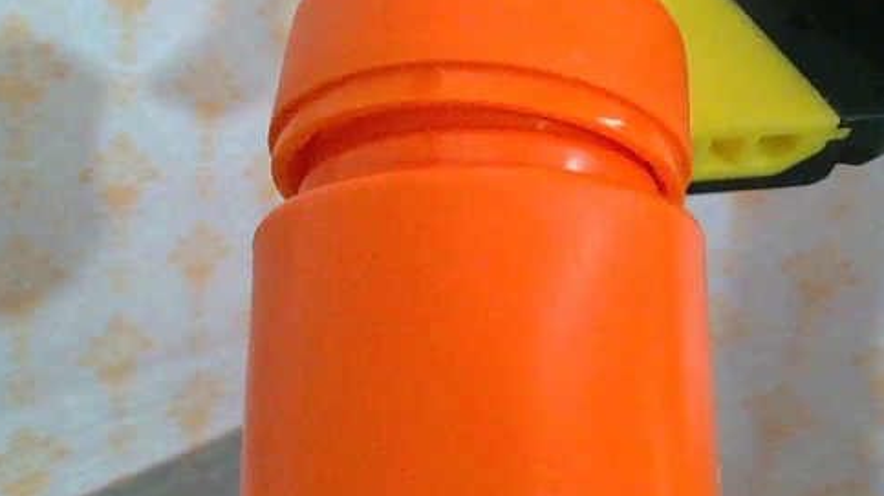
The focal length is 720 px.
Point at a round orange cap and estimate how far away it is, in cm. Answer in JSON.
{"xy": [442, 19], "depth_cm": 6.6}
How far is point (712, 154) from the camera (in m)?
0.161
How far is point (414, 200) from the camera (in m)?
0.062
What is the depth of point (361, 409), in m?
0.060
